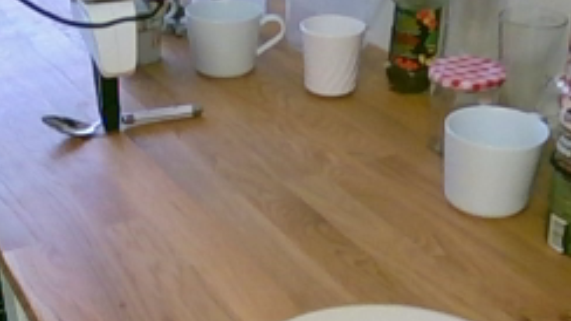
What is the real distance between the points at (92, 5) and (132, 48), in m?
0.06
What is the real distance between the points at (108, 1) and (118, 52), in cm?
5.2
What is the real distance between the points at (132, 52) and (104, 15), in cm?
4.7
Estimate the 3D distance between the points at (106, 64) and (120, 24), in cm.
4.3
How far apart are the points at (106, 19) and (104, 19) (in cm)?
0.2
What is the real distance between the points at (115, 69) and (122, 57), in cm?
1.4
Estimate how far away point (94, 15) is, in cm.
91.0
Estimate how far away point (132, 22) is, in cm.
92.1
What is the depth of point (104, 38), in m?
0.92
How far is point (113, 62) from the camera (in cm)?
93.2
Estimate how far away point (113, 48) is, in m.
0.93
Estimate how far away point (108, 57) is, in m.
0.93
